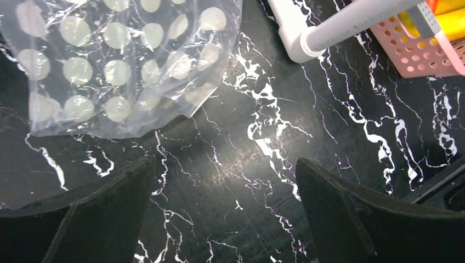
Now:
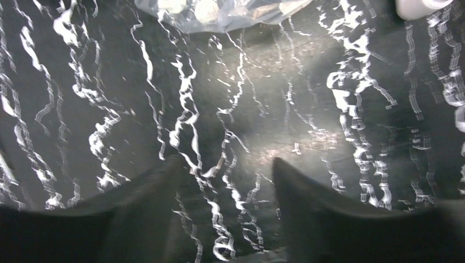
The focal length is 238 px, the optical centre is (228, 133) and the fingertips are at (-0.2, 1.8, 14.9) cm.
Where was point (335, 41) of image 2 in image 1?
[244, 95]
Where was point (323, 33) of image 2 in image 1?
[230, 91]
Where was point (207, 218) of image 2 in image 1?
out of view
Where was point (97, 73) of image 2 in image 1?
out of view
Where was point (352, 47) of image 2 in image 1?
[261, 96]
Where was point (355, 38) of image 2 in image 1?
[260, 88]
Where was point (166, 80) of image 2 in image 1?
[82, 180]
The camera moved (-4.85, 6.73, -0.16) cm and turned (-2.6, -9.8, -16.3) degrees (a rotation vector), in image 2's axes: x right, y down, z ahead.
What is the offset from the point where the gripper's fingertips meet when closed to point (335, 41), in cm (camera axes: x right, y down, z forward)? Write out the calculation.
In image 1: (244, 95)
Lens distortion: small
Corrected for the turn = (244, 95) rotated by (2.6, 9.8, 16.3) degrees = (298, 95)
Parallax in y = 95 - 41 = 54 px
Pixels from centre = 95 - 133 = -38 px
Depth = (focal length · move down - pixels from centre · move ahead) / parallax = (238 · 6.73 - (-38) · (-0.16)) / 54 = (1601.74 - 6.08) / 54 = 1595.66 / 54 = 29.5 cm
Right of the camera ≈ 13.4 cm
Down from the camera ≈ -11.5 cm
Offset = (right, down, depth) - fingertips = (13.4, -11.5, 29.5) - (-0.2, 1.8, 14.9) = (13.6, -13.3, 14.6) cm
Would closing now pinch that exact spot? no
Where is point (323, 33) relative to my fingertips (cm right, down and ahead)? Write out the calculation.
In image 1: (230, 91)
Lens distortion: small
Corrected for the turn = (230, 91) rotated by (2.6, 9.8, 16.3) degrees = (285, 87)
Parallax in y = 87 - 33 = 54 px
Pixels from centre = 87 - 133 = -46 px
Depth = (focal length · move down - pixels from centre · move ahead) / parallax = (238 · 6.73 - (-46) · (-0.16)) / 54 = (1601.74 - 7.36) / 54 = 1594.38 / 54 = 29.5 cm
Right of the camera ≈ 11.9 cm
Down from the camera ≈ -12.5 cm
Offset = (right, down, depth) - fingertips = (11.9, -12.5, 29.5) - (-0.2, 1.8, 14.9) = (12.1, -14.3, 14.6) cm
Would closing now pinch that exact spot? no
